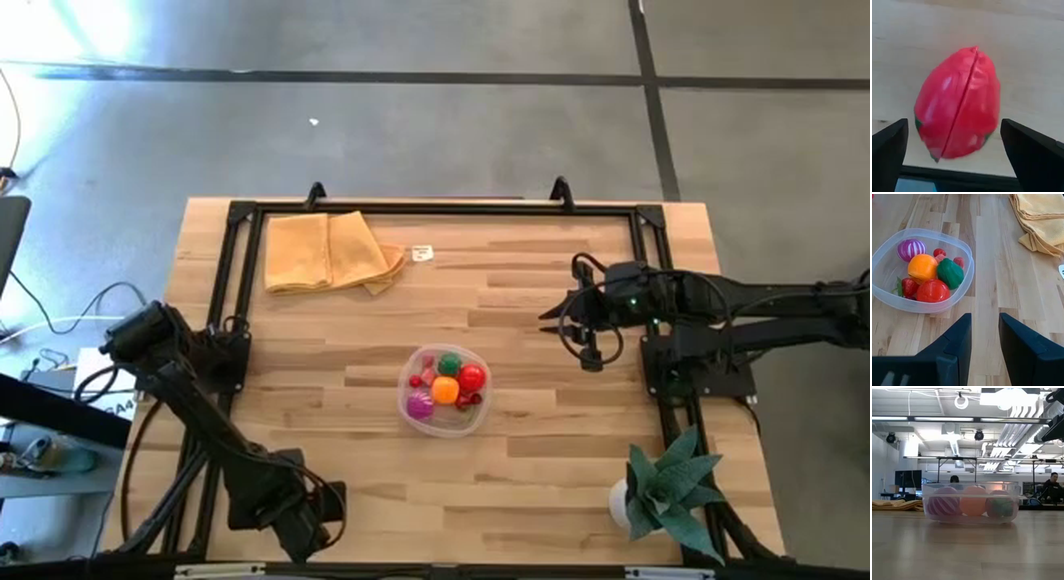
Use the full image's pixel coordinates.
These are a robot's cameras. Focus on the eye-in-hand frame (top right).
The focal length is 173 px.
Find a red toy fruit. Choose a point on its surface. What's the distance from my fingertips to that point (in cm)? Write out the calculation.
Where the fingertips would meet: at (958, 127), depth: about 11.0 cm
Red toy fruit: at (957, 101), depth: about 8.2 cm
Ahead = object depth - fingertip depth = 8.2 - 11.0 = -2.8 cm
Right of the fingertips: about -0.3 cm
Down from the fingertips: about -1.7 cm
Total distance = sqrt(ahead^2 + right^2 + down^2) = sqrt((-2.8)^2 + (-0.3)^2 + (-1.7)^2) = 3.3 cm
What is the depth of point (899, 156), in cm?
9.0
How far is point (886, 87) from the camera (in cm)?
13.2
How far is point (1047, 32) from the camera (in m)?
0.10
